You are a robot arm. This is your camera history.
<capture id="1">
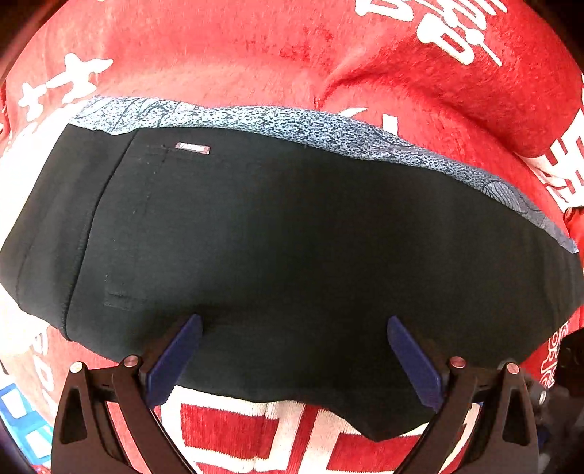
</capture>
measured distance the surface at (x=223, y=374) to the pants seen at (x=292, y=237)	3.3 inches.
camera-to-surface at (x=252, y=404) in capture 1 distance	3.9 inches.
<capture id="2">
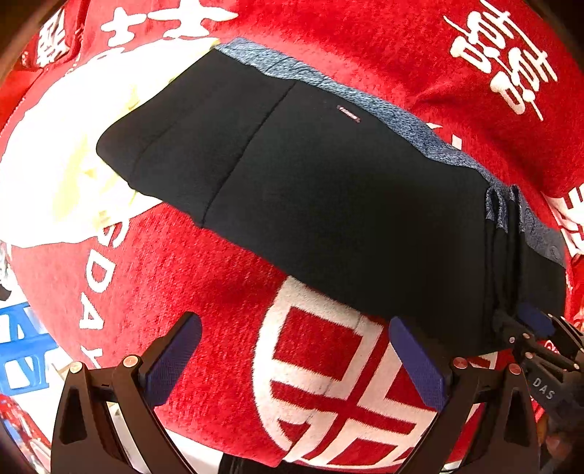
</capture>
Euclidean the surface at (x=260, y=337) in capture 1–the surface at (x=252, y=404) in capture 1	1.6 inches.
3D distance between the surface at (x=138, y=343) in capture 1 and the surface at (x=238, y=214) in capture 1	3.8 inches.
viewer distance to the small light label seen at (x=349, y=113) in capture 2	7.2 inches.
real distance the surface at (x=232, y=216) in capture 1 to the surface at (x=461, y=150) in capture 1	9.3 inches.
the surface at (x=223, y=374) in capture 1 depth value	3.9 inches.
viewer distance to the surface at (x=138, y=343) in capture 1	3.8 inches.
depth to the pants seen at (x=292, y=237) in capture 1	4.9 inches.
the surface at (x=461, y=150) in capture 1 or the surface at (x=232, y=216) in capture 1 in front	The surface at (x=232, y=216) in capture 1.
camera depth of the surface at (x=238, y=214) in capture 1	4.9 inches.
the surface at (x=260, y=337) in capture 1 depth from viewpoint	4.2 inches.
